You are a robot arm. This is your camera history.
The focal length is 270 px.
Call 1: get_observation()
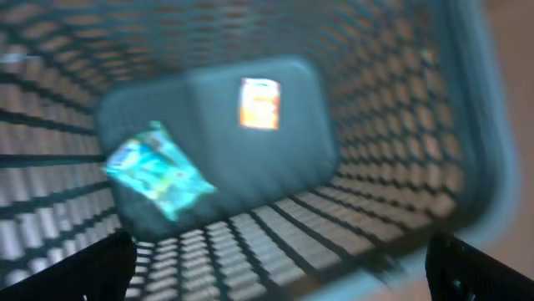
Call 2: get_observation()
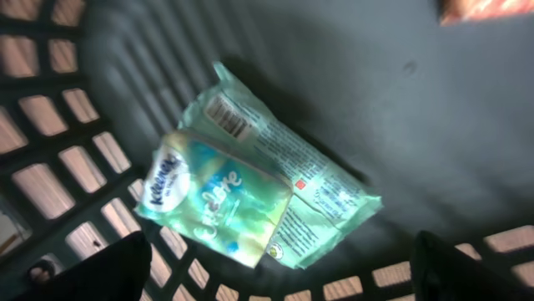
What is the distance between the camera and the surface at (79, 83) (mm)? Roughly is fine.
159mm
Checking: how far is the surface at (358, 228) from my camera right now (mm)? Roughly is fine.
196mm
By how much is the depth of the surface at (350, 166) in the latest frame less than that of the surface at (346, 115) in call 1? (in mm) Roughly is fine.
250mm
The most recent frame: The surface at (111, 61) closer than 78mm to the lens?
no
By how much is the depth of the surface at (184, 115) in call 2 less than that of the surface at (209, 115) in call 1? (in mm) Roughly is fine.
249mm
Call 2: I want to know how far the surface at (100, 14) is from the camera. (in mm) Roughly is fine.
153mm
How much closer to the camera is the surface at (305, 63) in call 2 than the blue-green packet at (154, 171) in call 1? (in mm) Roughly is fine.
215mm
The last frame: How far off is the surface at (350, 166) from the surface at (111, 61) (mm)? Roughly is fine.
169mm
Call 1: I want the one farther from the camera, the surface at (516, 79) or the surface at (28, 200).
the surface at (516, 79)
